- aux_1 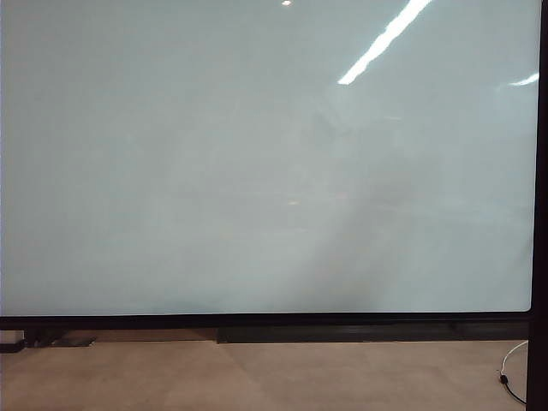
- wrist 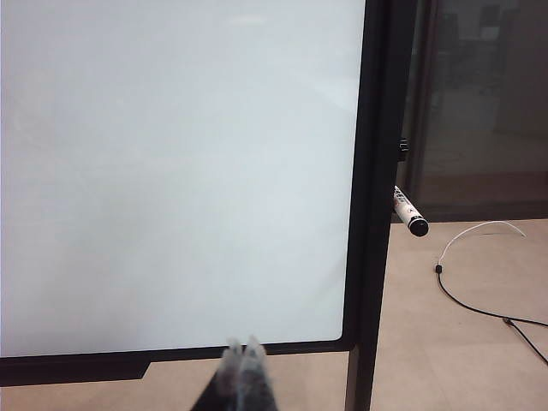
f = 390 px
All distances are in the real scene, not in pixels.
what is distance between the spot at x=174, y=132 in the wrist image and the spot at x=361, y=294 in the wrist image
10.0 inches

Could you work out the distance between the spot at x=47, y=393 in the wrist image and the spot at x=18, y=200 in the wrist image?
45.1 inches

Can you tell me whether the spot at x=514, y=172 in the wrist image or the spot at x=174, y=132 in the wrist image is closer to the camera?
the spot at x=174, y=132 in the wrist image

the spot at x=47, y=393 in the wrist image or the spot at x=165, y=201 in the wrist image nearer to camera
the spot at x=165, y=201 in the wrist image

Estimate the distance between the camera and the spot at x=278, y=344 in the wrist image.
18.0 inches

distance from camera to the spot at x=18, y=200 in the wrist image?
14.5 inches

